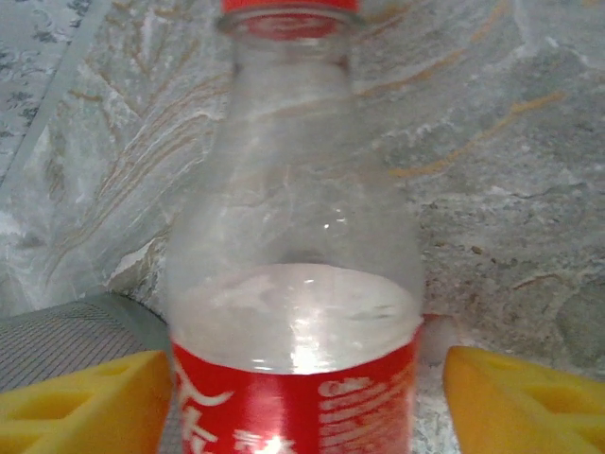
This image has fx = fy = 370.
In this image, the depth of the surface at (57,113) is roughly 9.0 inches.
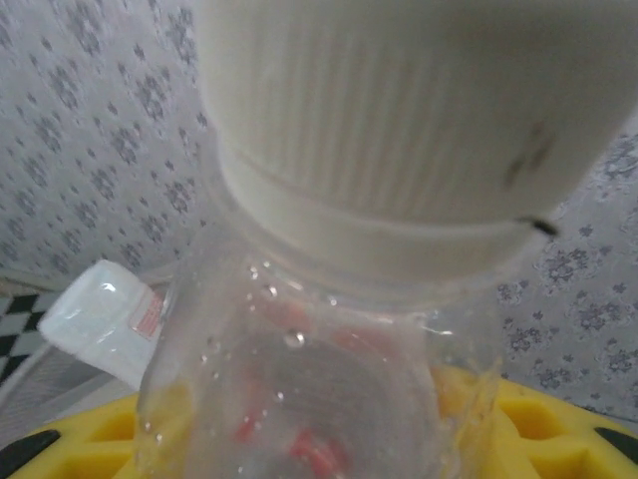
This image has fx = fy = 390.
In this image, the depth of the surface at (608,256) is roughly 15.3 inches.
